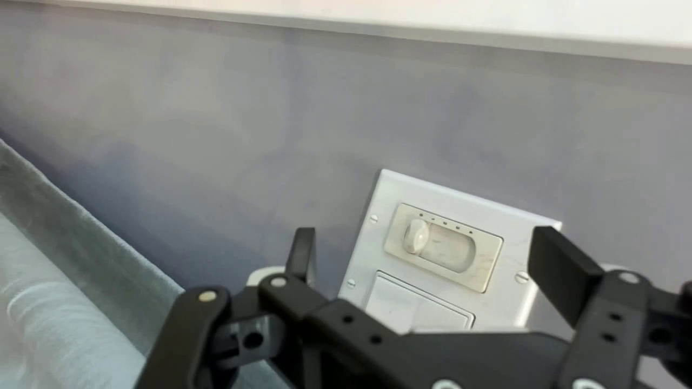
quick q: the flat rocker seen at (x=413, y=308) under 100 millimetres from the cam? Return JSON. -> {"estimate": false}
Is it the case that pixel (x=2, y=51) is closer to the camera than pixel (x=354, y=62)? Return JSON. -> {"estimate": false}
